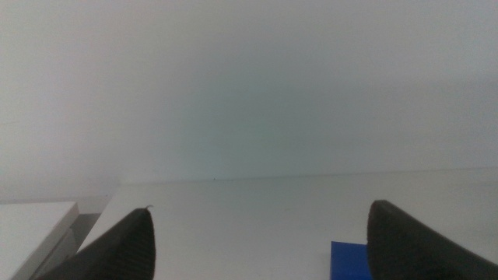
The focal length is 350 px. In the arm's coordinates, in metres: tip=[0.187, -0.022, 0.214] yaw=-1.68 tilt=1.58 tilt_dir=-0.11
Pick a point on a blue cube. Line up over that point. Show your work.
Blue cube: pixel (348, 260)
Going straight down, the gripper lands: below the image
Offset right in the image ≈ 0.098 m
Offset up in the image ≈ 0.191 m
Image right, in the arm's axes = (cos(yaw), sin(yaw)) = (cos(-1.68), sin(-1.68)) = (-0.109, -0.994)
Image up, in the arm's axes = (-sin(yaw), cos(yaw)) = (0.994, -0.109)
Move = offset right × image right + offset up × image up = 0.098 × (-0.109, -0.994) + 0.191 × (0.994, -0.109) = (0.179, -0.118) m
Goal = tip + move = (0.187, -0.022) + (0.179, -0.118) = (0.366, -0.140) m
Length of the move = √(0.179² + (-0.118)²) = 0.214 m
Lined up already (within 0.02 m)? 0.214 ≥ 0.02, so no
